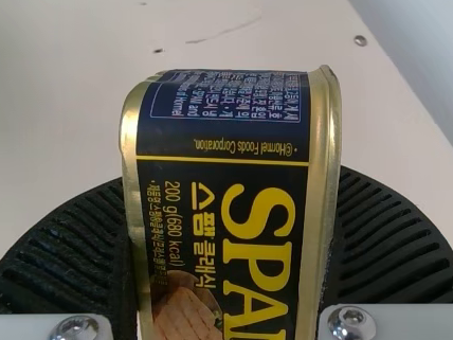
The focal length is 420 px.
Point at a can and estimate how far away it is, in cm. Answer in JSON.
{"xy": [231, 153], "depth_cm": 8.5}
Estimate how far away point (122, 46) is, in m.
0.367
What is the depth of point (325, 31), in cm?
43.6
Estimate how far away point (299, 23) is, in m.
0.432
